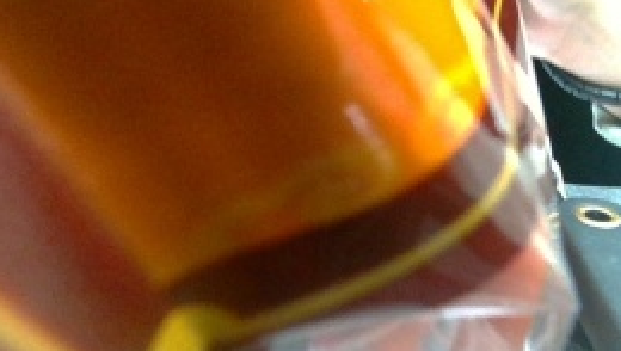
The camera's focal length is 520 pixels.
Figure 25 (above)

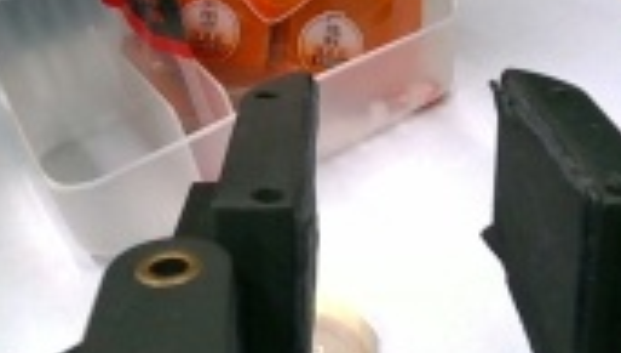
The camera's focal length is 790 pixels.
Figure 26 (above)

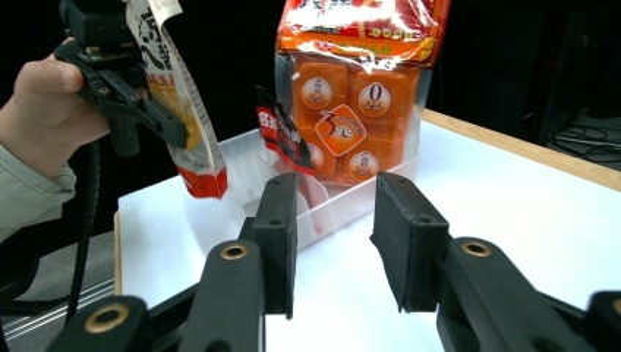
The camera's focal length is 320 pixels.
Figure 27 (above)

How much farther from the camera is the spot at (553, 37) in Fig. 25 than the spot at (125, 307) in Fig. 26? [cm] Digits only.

24.0

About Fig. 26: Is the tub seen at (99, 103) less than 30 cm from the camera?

no

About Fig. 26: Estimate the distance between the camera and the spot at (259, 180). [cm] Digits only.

7.8

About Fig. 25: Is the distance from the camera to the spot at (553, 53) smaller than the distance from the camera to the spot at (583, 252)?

no

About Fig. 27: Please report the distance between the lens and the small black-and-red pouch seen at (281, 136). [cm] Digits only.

33.5

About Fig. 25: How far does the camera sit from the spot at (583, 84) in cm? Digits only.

32.4

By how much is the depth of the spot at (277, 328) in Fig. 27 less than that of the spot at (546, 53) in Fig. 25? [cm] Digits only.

4.5

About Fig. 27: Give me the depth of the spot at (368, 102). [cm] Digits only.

36.6

